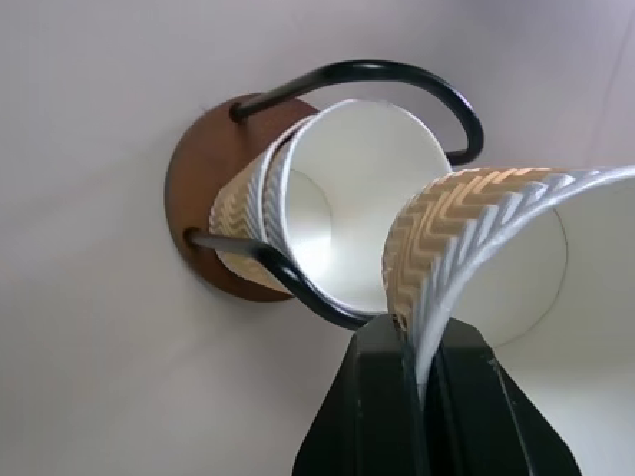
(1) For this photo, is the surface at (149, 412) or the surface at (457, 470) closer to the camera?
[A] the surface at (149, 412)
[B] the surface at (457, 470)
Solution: [B] the surface at (457, 470)
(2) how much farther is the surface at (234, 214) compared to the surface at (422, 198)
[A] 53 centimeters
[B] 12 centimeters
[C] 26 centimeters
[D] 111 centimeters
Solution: [B] 12 centimeters
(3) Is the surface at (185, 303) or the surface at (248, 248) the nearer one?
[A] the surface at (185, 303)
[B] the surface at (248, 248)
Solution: [B] the surface at (248, 248)
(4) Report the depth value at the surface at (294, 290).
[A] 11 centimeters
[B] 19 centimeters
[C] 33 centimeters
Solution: [B] 19 centimeters
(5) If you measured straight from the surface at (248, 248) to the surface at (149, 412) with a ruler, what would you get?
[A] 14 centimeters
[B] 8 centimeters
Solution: [A] 14 centimeters
